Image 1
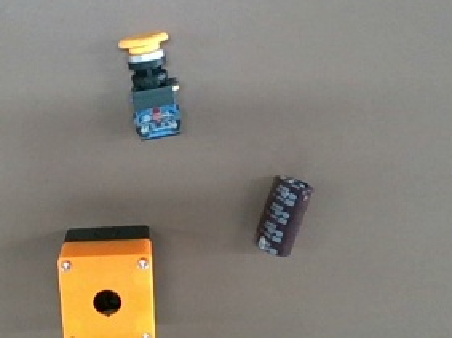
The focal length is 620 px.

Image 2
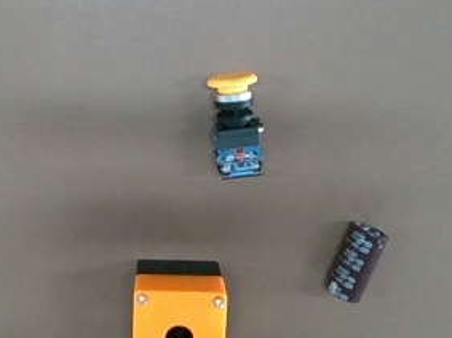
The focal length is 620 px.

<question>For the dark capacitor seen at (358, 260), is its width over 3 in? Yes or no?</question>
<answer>No.</answer>
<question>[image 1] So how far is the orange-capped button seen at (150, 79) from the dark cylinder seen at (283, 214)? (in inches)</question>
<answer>Approx. 6 in.</answer>
